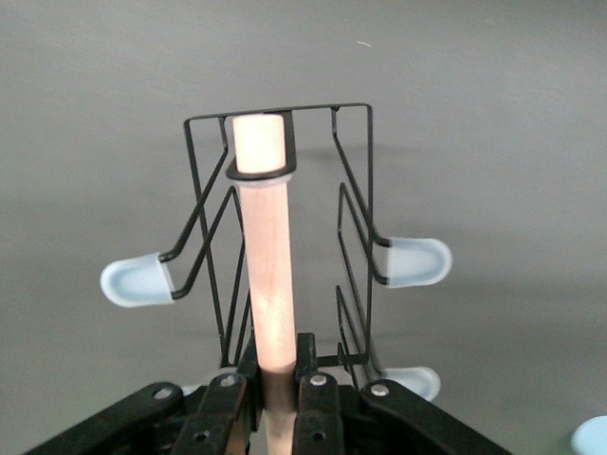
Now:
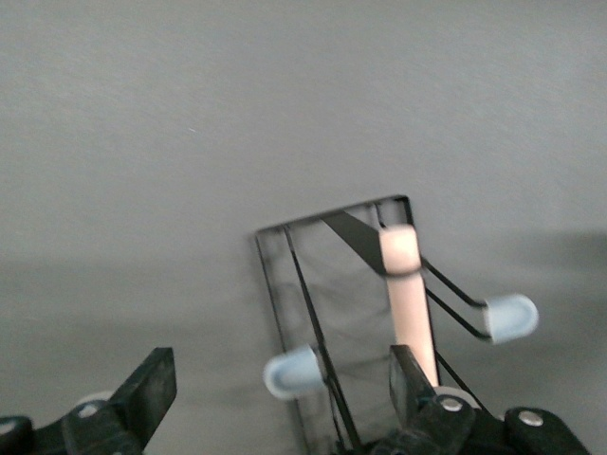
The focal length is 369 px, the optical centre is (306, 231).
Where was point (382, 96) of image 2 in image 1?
[524, 127]
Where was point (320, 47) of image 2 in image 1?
[482, 90]
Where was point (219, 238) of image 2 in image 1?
[391, 229]
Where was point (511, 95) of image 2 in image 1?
out of view
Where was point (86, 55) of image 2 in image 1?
[310, 95]
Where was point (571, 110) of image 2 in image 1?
out of view
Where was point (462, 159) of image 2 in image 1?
[578, 176]
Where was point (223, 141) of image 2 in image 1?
[402, 159]
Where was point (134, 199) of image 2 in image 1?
[334, 200]
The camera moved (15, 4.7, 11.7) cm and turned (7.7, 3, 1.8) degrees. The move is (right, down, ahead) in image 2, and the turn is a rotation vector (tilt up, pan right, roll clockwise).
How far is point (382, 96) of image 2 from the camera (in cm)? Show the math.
In image 1: (524, 127)
Lens distortion: small
Without the rotation = (524, 127) rotated by (-7.7, -3, -1.8) degrees = (491, 175)
Disparity in x = 491 - 382 = 109 px
Pixels from centre = 491 - 306 = 185 px
Depth = (focal length * move right - pixels from centre * move ahead) / disparity = (369 * 15 - 185 * 11.7) / 109 = (5535 - 2164.5) / 109 = 3370.5 / 109 = 30.9 cm
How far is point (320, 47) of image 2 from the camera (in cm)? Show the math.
In image 1: (482, 90)
Lens distortion: small
Without the rotation = (482, 90) rotated by (-7.7, -3, -1.8) degrees = (449, 142)
Disparity in x = 449 - 320 = 129 px
Pixels from centre = 449 - 306 = 143 px
Depth = (focal length * move right - pixels from centre * move ahead) / disparity = (369 * 15 - 143 * 11.7) / 129 = (5535 - 1673.1) / 129 = 3861.9 / 129 = 29.9 cm
